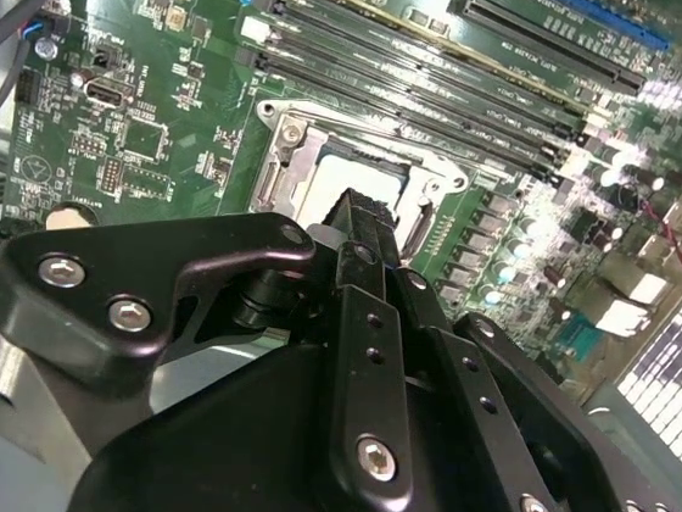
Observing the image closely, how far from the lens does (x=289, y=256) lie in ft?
0.357

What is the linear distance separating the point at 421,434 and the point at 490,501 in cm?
1.6

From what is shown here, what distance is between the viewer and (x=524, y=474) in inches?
2.93

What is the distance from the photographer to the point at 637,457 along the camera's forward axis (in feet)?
0.762

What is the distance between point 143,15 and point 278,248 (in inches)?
5.23

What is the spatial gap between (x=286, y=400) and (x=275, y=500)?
0.059 feet

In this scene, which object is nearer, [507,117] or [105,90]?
[105,90]

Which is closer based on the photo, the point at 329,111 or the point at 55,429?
the point at 55,429

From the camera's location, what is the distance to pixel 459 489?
75 mm

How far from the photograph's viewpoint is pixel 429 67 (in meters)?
0.202

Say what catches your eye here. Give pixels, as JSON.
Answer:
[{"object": "cpu", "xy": [356, 179]}]

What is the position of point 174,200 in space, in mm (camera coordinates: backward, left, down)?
(-217, 76, -25)

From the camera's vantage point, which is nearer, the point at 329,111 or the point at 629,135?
the point at 329,111

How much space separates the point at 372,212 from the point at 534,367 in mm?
70

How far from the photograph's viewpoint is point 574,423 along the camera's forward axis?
100 mm

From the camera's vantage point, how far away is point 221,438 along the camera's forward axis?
0.066m

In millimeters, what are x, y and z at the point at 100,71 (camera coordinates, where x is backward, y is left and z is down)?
(-186, 95, -73)

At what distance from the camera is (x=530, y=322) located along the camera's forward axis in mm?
277
